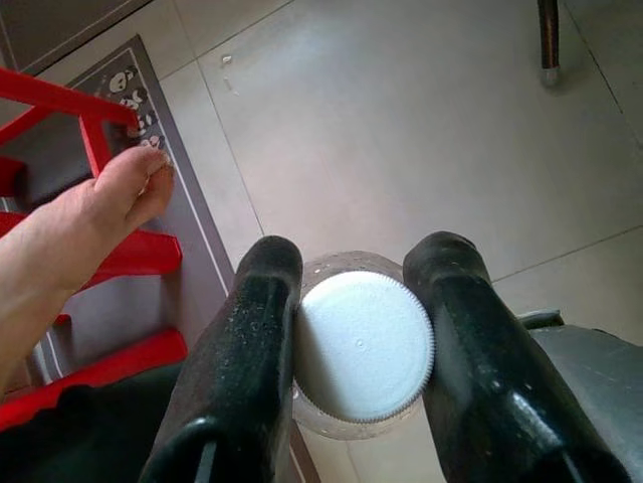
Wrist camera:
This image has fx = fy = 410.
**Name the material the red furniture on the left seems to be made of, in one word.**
Plastic

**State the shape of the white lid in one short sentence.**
The lid is round.

**Determine whether the white-capped bottle at <362, 347> or the spot at pixel <191, 225> is closer to the camera. Use a full sentence.**
Of the spot at pixel <191, 225> and the white-capped bottle at <362, 347>, the one nearer the lens is the white-capped bottle at <362, 347>.

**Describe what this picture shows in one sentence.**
Two black gripper fingers are on either side of a clear container with a white lid above a tiled floor, with a person's bare foot, red furniture and a dark mat with panda pictures on the left.

**I'm wondering how far the spot at pixel <323, 96> is from the white-capped bottle at <362, 347>. Use a full sentence.**
The distance separating the white-capped bottle at <362, 347> and the spot at pixel <323, 96> is roughly 68 centimetres.

**Can you tell how far the red stool at <89, 120> is from the camera? Use a full sentence.**
The red stool at <89, 120> is at a depth of 71 centimetres.

**Check if the spot at pixel <349, 343> is closer to camera than the spot at pixel <323, 96>. Answer yes or no.**
Yes.

